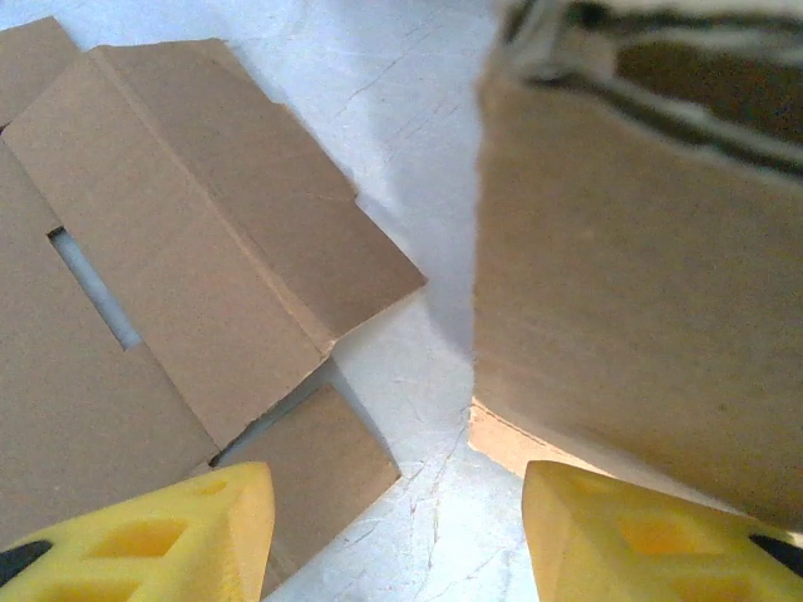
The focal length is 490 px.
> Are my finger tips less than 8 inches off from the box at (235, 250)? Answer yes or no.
Yes.
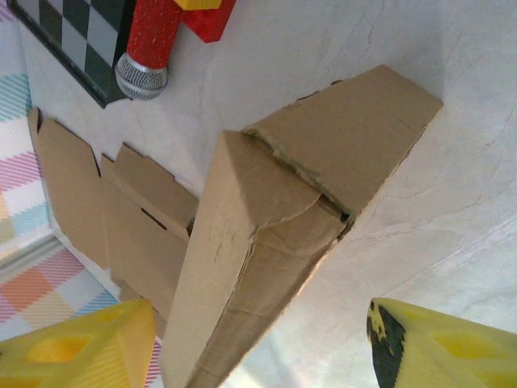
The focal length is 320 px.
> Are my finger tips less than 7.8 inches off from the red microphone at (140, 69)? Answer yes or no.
No.
